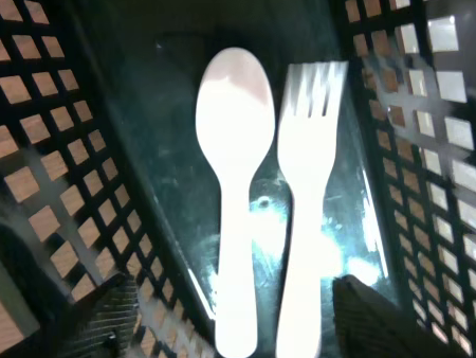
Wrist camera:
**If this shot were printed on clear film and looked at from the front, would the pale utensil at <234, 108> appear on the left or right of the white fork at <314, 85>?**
Left

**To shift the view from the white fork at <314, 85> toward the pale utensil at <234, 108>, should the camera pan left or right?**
Left

